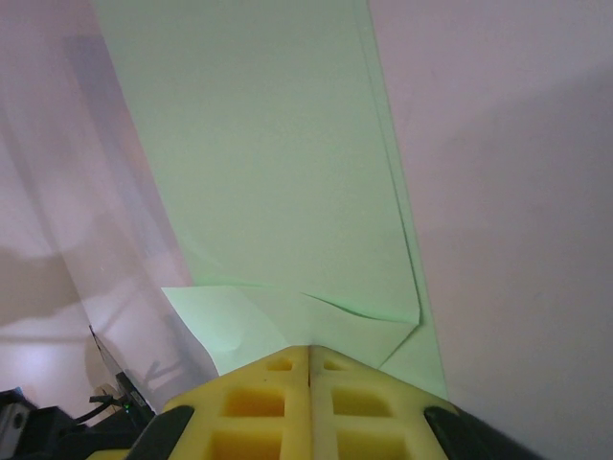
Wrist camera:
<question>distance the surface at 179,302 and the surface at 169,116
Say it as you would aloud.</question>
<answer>Three inches.</answer>
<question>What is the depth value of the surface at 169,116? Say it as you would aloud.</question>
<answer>Four inches.</answer>
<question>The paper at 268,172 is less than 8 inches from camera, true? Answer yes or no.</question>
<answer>Yes.</answer>
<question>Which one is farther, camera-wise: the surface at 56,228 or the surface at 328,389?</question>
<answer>The surface at 56,228.</answer>
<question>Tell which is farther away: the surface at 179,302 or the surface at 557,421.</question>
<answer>The surface at 179,302.</answer>
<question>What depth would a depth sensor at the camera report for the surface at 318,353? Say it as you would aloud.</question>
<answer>Three inches.</answer>
